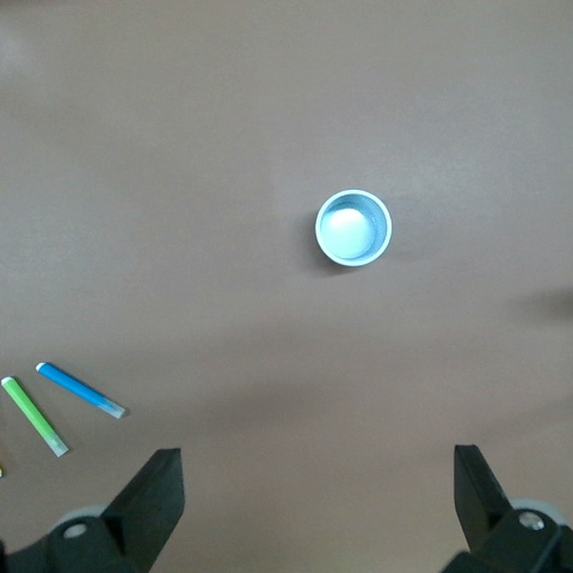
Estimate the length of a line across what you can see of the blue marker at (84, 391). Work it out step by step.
True span ≈ 13.1 cm
Edges: (38, 365), (123, 414)
Apparent span = √((123 − 38)² + (414 − 365)²) = 98 px
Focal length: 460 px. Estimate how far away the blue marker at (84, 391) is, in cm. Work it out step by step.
Depth = focal length × true span ÷ apparent span = 460 × 13.1 ÷ 98 = 61.5 cm
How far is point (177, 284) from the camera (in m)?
0.64
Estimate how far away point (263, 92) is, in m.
0.62
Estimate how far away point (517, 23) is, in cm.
62.4
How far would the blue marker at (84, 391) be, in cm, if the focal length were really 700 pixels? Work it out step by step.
Depth = focal length × true span ÷ apparent span = 700 × 13.1 ÷ 98 = 93.6 cm
